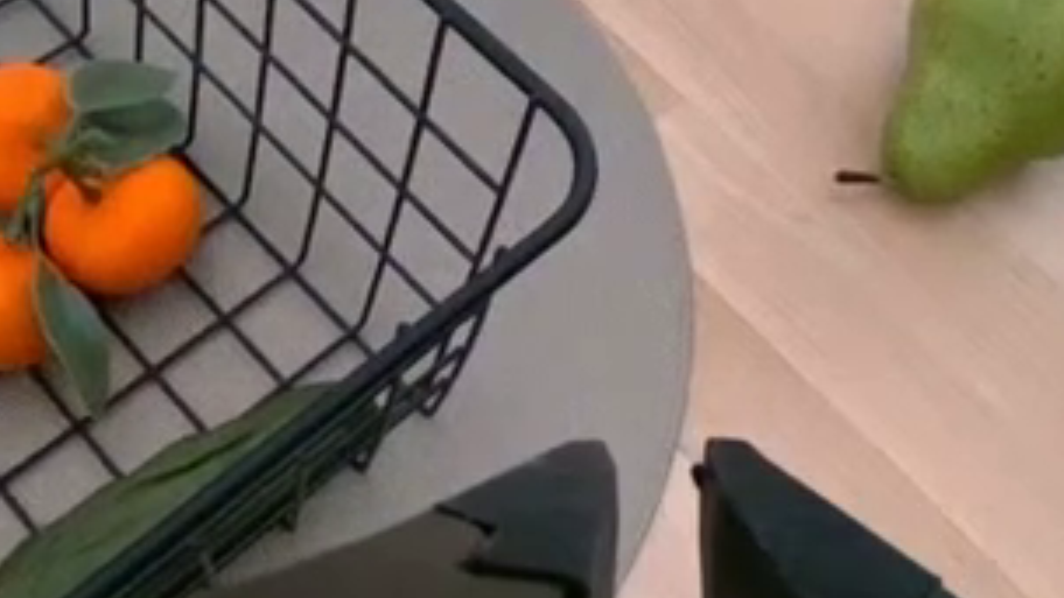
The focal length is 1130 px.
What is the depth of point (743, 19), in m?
0.432
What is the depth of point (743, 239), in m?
0.387
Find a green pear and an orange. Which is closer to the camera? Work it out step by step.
Green pear: at (1027, 15), depth ≈ 36.4 cm
Orange: at (117, 222), depth ≈ 32.3 cm
Comparison: 32.3 < 36.4
Answer: orange
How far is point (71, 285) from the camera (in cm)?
31.7
